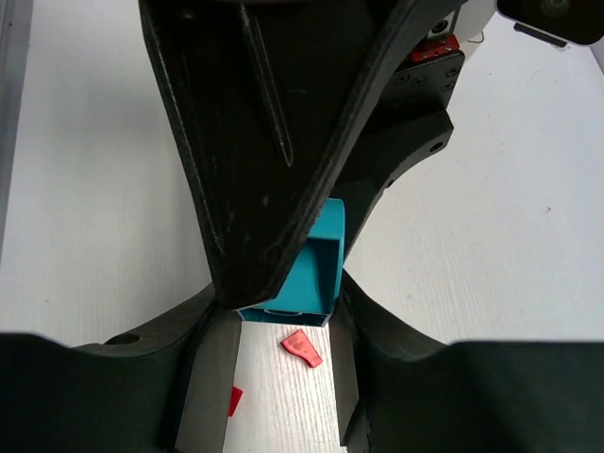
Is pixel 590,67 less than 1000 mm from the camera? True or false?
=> true
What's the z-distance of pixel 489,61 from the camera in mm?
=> 472
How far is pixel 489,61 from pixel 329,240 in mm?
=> 490
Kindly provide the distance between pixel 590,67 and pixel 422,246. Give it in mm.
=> 390
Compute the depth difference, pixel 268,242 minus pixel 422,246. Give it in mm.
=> -278
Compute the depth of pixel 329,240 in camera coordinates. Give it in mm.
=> 104
